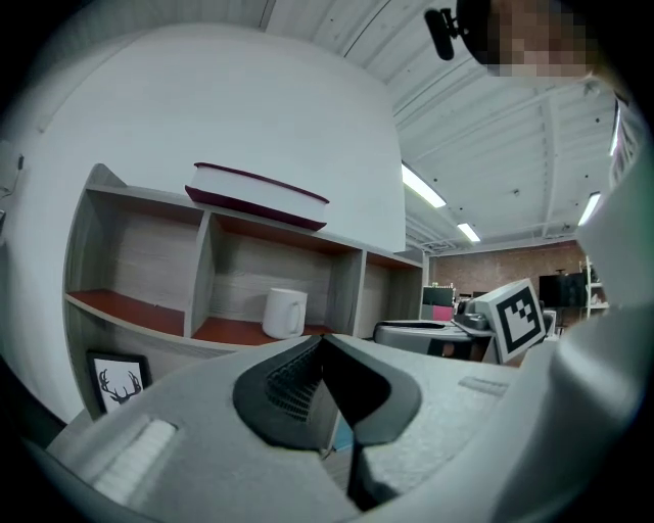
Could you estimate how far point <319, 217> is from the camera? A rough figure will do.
251 millimetres.
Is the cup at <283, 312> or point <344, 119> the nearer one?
The cup at <283, 312>.
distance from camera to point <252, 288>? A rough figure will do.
349 millimetres.
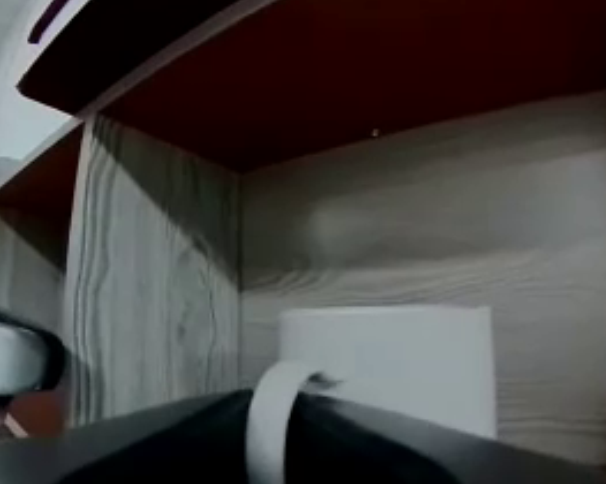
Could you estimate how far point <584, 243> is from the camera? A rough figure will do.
159 millimetres.
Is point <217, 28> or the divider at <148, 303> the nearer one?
Point <217, 28>.
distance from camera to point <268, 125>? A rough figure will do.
208 millimetres.
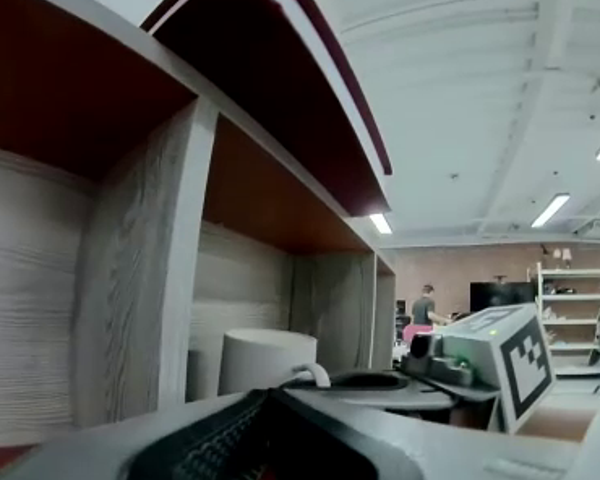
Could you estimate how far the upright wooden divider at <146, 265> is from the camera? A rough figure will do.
79 millimetres.
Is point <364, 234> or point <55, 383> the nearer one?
Point <55, 383>.
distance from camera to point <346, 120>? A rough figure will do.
123 millimetres.
